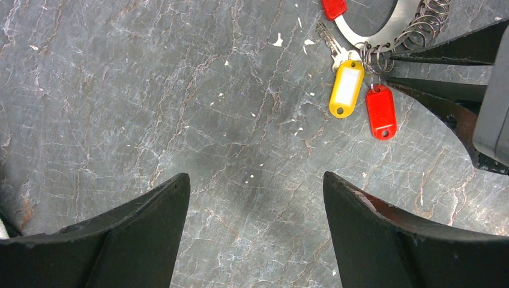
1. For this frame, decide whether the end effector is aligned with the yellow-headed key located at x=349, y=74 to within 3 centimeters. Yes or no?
no
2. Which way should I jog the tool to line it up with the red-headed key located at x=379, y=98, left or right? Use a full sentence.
Relative to my fingers, the red-headed key located at x=379, y=98 is on my right.
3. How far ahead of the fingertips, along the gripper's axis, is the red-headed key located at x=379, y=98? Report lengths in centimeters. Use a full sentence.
Along where the gripper points, the separation between its tips and the red-headed key located at x=379, y=98 is 8.9 centimeters.
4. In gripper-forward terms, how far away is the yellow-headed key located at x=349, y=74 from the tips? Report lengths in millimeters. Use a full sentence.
Moving straight along its axis, the tool tip reaches the level of the yellow-headed key located at x=349, y=74 after 101 millimeters.
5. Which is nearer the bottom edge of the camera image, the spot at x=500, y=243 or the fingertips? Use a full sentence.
The spot at x=500, y=243 is closer to the bottom edge than the fingertips.
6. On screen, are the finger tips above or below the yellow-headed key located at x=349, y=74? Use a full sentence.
In the photo, the finger tips are below the yellow-headed key located at x=349, y=74.
